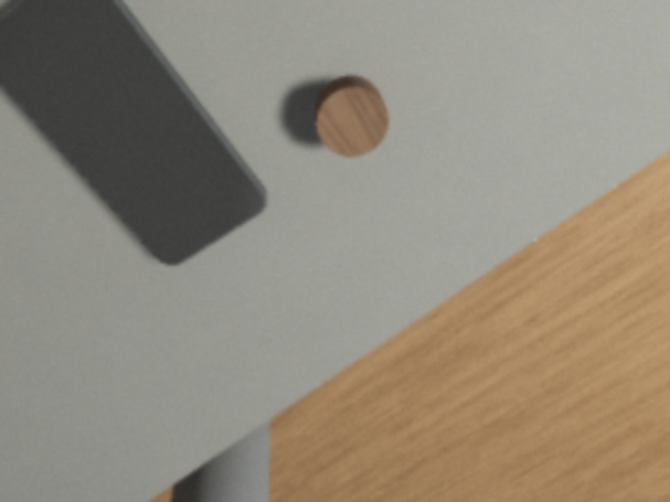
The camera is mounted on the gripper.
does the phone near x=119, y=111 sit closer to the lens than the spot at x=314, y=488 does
Yes.
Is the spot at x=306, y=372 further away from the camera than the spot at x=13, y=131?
Yes.
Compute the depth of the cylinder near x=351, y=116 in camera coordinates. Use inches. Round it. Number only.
14
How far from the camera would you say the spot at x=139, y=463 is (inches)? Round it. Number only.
19
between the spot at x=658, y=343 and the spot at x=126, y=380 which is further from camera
spot at x=658, y=343
